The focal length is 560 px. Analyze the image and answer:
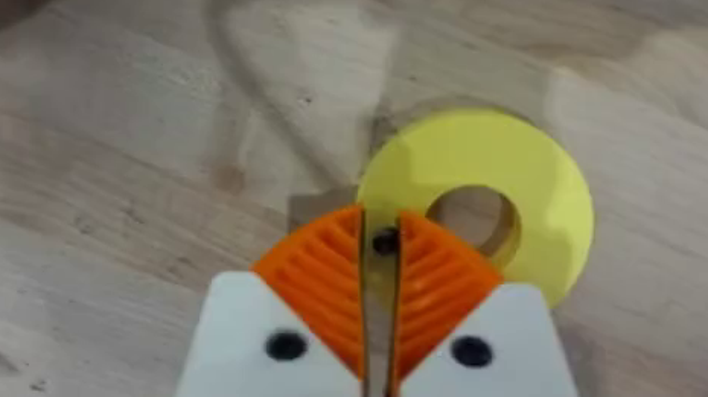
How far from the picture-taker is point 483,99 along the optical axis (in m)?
0.21

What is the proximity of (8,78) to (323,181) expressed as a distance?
12.5 centimetres

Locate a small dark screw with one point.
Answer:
[387, 242]

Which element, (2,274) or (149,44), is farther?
(2,274)

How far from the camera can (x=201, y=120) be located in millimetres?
215

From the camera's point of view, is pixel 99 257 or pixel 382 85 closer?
pixel 382 85

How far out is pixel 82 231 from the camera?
229 mm

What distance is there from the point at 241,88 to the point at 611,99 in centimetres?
13.9

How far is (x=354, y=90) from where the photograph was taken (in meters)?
0.21

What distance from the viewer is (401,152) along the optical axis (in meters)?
0.20

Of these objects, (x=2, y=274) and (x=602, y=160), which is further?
(x=2, y=274)

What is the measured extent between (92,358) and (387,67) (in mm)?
178

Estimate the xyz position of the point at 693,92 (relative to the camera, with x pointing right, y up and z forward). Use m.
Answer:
(0.127, 0.040, 0.205)

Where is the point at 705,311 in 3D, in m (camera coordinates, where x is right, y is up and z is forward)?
(0.146, -0.047, 0.229)

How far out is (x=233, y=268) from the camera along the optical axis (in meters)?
0.23

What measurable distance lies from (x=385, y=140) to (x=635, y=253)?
0.11m

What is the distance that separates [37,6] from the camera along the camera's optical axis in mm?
205

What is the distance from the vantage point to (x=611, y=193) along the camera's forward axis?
21.7cm
